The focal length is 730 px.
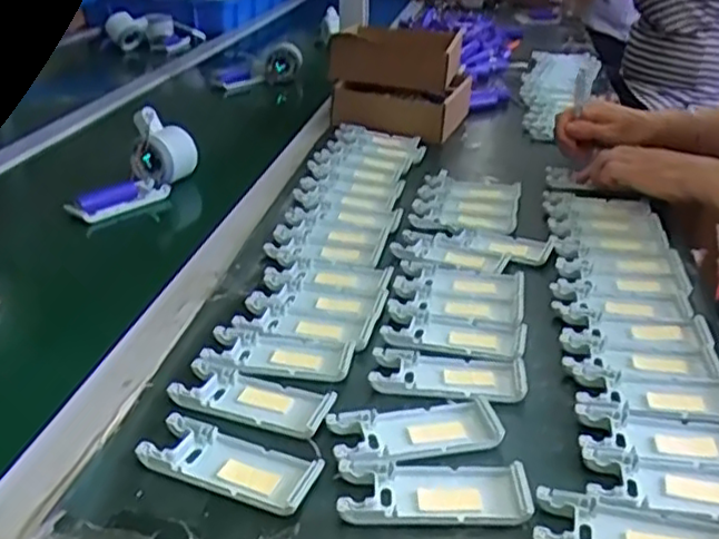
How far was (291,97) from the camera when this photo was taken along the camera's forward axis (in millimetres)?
1310

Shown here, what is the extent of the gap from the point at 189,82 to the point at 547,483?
1.525m

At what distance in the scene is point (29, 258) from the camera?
151.6cm

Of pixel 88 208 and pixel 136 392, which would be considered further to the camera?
pixel 88 208

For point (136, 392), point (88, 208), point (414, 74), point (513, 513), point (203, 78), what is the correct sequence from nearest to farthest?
point (513, 513) < point (136, 392) < point (88, 208) < point (414, 74) < point (203, 78)

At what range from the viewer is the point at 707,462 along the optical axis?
43.0cm

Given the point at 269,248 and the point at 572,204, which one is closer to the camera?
the point at 269,248

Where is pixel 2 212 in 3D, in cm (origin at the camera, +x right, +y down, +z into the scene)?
(-72.0, -11.6, 148.0)

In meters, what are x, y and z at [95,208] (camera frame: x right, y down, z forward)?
(-0.275, -0.063, 0.761)

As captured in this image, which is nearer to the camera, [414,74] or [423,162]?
[423,162]

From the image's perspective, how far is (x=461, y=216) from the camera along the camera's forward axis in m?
0.741

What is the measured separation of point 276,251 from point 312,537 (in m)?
0.319

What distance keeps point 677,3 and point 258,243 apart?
1.215 metres

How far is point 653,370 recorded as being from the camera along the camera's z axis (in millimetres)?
510

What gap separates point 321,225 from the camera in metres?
0.719

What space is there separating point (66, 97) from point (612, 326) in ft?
4.812

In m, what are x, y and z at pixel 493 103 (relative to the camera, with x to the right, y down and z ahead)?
(0.200, -0.248, 1.092)

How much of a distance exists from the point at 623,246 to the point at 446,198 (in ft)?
0.623

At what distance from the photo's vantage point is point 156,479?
16.74 inches

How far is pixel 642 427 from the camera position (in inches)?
18.08

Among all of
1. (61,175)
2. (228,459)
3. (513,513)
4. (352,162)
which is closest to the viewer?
(513,513)

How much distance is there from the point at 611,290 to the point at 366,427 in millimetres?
269

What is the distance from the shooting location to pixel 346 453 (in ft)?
1.403
